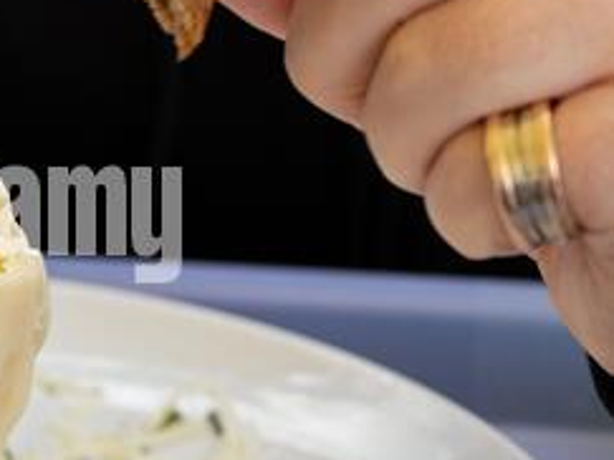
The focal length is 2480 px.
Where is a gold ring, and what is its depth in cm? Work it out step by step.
Pixel: (529, 175)
Opposite edges: (514, 112), (544, 246)
Size in pixels = √((544 − 514)² + (246 − 112)²) = 137 px
Real size ≈ 2.1 cm
Distance from the camera = focal length × real size / size in pixels = 2480 × 2.1 / 137 = 38.0 cm
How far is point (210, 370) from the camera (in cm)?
52.1
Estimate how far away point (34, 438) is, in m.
0.498
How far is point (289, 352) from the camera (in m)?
0.516
